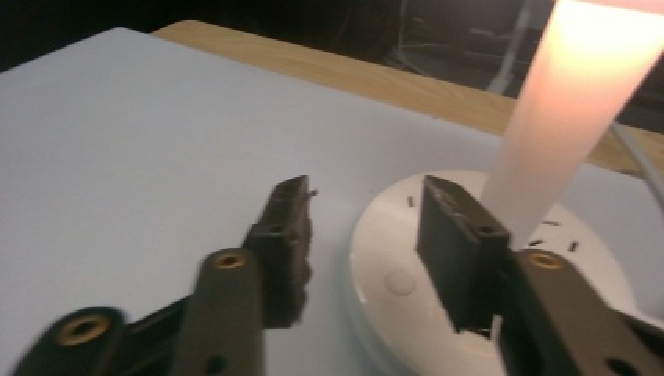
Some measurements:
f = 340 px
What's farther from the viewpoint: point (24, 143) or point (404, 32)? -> point (404, 32)
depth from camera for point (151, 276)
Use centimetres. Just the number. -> 17.7
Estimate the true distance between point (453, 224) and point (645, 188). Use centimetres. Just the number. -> 21.7
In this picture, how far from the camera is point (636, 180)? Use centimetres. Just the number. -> 21.9
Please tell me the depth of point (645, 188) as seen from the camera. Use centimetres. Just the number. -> 21.5
